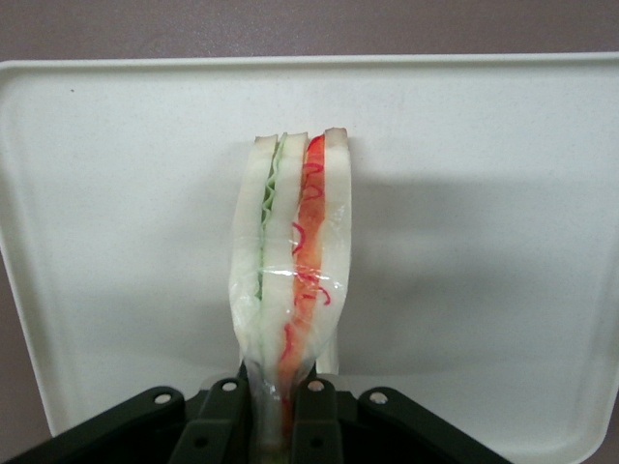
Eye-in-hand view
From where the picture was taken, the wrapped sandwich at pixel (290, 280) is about 13cm away.
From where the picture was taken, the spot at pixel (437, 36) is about 19cm away.
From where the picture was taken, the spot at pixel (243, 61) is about 19cm away.
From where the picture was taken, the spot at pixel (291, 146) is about 17cm away.
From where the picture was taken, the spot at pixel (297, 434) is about 9cm away.
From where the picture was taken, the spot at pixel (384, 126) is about 20cm away.
